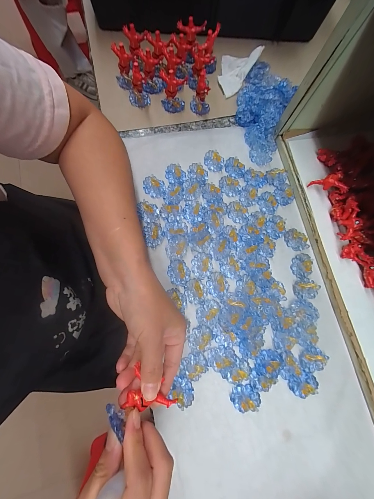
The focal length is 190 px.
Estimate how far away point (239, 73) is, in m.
0.33
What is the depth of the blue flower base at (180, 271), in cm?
27.2
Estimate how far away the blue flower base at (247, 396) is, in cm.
24.4
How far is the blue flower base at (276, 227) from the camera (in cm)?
29.5
